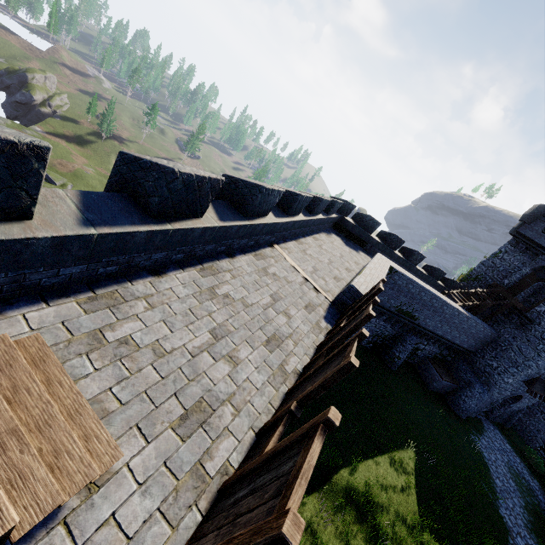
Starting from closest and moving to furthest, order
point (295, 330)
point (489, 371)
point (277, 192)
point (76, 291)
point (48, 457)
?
point (48, 457)
point (76, 291)
point (295, 330)
point (277, 192)
point (489, 371)

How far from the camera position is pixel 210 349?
15.8ft

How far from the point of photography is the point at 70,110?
67375 mm

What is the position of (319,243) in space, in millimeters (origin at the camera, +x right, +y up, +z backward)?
(2393, 1444, -13797)

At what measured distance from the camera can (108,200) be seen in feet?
14.2

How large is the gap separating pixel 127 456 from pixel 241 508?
146 centimetres

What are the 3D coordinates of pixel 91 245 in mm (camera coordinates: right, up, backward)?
(-2494, 370, -3756)

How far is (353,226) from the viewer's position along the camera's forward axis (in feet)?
61.0

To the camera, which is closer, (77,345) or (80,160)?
(77,345)

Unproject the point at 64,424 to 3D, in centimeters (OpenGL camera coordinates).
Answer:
(-206, -150, -270)

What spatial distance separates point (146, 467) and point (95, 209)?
346 centimetres

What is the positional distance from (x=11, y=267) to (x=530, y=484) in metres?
35.1

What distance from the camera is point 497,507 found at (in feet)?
54.9

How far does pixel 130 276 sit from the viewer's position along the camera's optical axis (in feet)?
16.0

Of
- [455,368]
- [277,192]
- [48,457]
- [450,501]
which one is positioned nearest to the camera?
[48,457]

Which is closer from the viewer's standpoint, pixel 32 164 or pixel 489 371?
pixel 32 164

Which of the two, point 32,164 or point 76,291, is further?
point 76,291

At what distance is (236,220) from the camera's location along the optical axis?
683cm

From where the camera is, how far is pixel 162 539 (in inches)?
107

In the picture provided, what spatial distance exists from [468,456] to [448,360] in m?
8.93

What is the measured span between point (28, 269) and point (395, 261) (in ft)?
72.5

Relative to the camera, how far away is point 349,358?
11.3ft

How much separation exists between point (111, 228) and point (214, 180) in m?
2.06
